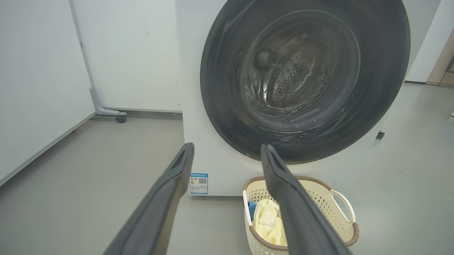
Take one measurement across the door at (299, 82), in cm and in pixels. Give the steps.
Real span ≈ 46.8 cm
Opposite edges: (200, 82), (402, 82)
Span in pixels = 402 - 200 = 202 px
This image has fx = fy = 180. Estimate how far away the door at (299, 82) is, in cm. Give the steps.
Distance = focal length · real span / span in pixels = 180 · 46.8 / 202 = 41.7 cm
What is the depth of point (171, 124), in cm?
111.3
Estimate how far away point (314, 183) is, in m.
0.57
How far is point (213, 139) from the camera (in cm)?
50.2
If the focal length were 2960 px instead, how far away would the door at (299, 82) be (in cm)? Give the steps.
Distance = focal length · real span / span in pixels = 2960 · 46.8 / 202 = 685.8 cm
